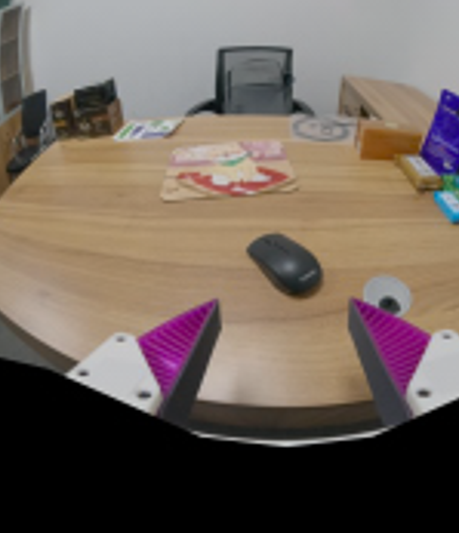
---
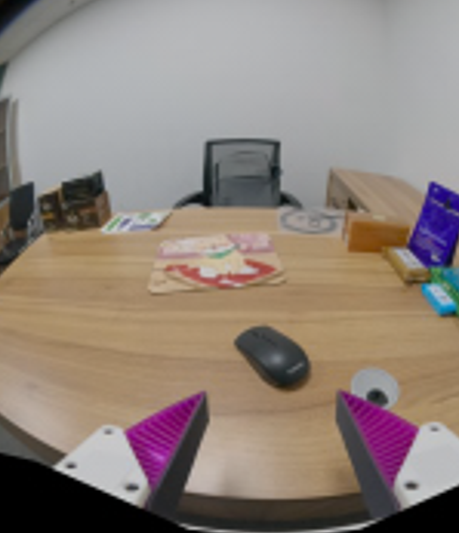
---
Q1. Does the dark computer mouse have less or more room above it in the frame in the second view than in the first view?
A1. more

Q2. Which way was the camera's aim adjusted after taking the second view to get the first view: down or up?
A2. down

